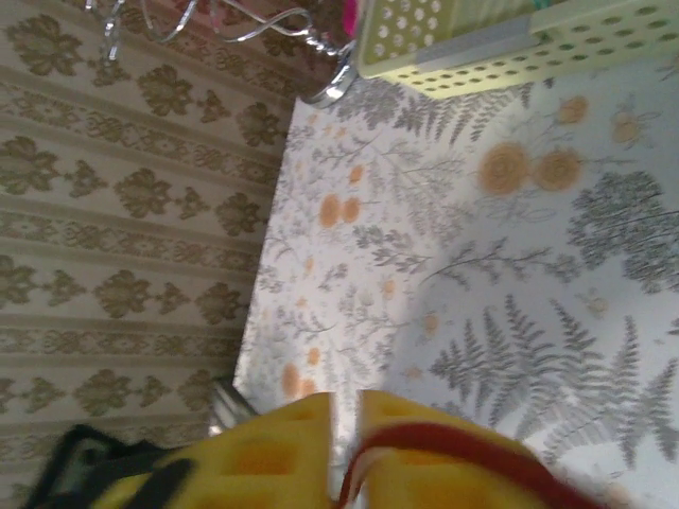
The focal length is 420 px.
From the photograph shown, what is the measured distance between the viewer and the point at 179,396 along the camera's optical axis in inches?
24.84

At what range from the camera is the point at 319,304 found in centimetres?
46.0

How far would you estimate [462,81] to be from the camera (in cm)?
30.6

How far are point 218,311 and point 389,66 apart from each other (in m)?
0.48

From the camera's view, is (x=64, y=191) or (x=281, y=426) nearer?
(x=281, y=426)

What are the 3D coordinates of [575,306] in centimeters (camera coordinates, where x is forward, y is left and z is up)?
(24.7, -14.0, -3.2)

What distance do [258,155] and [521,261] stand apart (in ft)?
1.54

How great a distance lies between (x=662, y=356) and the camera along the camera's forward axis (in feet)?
0.69

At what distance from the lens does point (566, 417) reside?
242mm

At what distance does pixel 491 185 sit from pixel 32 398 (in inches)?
23.45

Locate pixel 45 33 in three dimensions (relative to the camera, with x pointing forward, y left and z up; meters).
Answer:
(0.472, 0.342, 0.254)

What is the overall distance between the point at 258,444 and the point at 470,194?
28.5 centimetres

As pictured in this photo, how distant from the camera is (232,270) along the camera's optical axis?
0.65 m

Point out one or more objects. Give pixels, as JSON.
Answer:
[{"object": "red cable", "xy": [467, 445]}]

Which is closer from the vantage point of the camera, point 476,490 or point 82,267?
point 476,490

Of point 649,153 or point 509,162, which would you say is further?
point 509,162

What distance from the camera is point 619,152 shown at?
240 mm

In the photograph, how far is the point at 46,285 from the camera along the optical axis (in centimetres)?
51.1
